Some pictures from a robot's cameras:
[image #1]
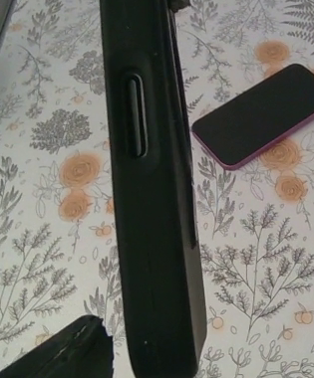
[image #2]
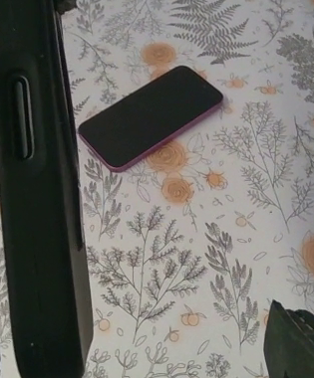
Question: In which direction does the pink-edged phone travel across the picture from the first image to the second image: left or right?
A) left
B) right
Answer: A

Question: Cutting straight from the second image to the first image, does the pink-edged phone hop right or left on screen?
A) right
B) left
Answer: A

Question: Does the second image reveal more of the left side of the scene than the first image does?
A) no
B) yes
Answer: A

